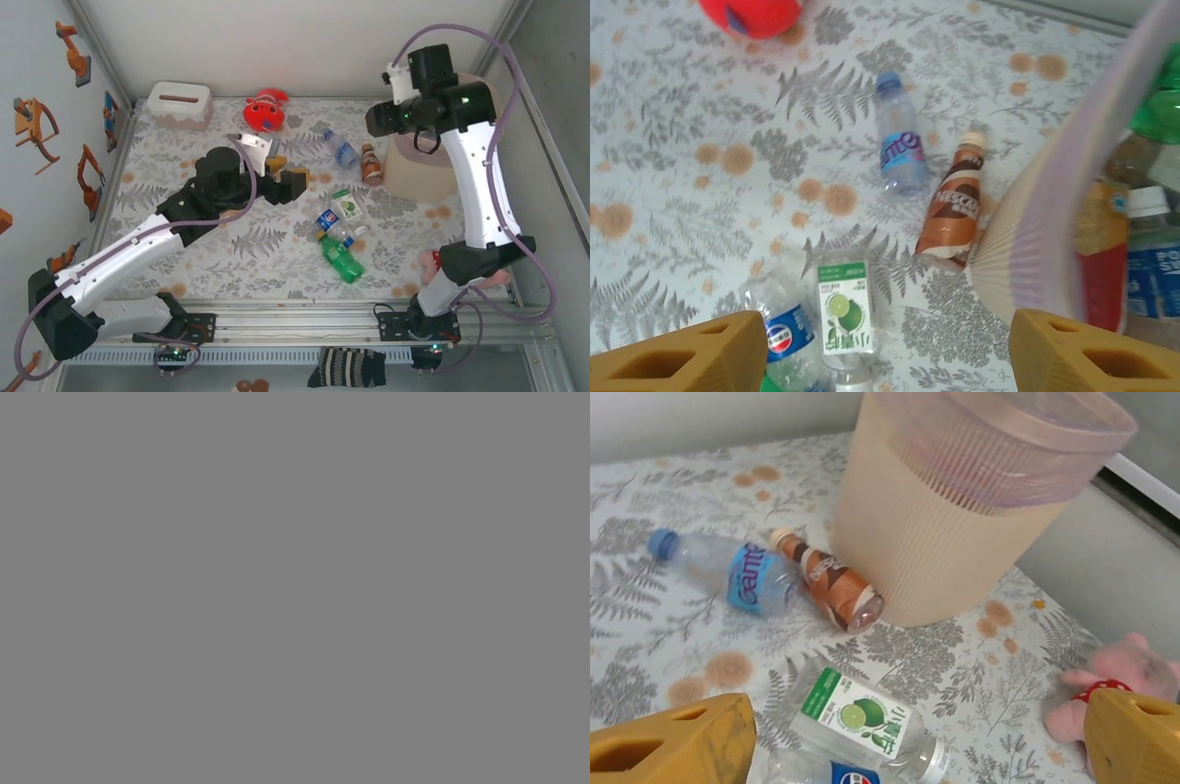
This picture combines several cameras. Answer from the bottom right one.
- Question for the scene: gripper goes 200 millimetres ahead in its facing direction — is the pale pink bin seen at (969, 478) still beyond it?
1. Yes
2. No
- 1
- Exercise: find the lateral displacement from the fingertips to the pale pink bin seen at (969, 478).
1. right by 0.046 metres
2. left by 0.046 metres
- 1
